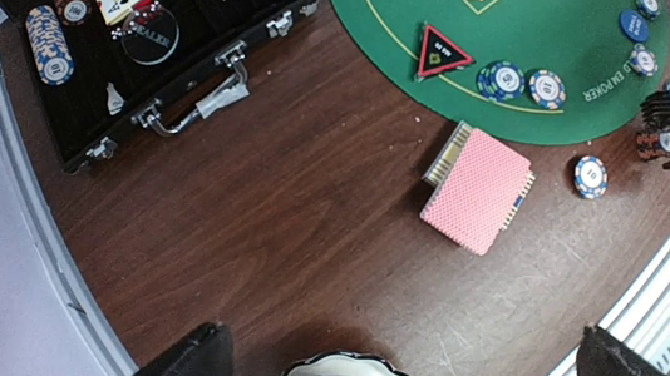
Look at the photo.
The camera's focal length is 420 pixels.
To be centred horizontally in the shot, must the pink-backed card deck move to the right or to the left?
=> left
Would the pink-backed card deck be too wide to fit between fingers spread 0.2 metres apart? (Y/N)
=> N.
